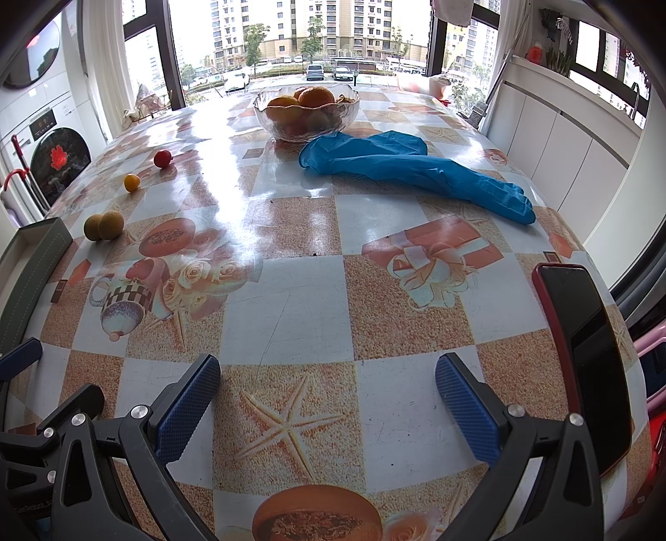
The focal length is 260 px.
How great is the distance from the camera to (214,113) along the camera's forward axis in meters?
0.366

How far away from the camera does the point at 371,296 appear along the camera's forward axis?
136 mm

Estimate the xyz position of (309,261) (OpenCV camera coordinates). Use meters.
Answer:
(-0.010, -0.014, 0.149)

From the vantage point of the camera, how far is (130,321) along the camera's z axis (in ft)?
0.410

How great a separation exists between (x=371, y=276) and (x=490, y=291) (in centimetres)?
7.8

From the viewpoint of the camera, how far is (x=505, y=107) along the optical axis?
1.065 m

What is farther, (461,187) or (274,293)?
(461,187)

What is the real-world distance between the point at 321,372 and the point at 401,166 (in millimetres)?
166

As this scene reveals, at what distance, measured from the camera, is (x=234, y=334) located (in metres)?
0.123

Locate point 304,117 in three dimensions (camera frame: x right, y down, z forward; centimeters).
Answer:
(-2.2, -16.6, 21.4)

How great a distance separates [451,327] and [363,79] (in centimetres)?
373.5

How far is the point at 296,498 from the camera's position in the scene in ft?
0.254

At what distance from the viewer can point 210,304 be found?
133mm

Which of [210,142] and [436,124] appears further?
[436,124]

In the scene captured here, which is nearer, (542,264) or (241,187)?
(542,264)

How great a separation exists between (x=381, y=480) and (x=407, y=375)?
50 mm

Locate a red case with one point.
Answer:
(583,354)

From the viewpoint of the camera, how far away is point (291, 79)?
2782mm
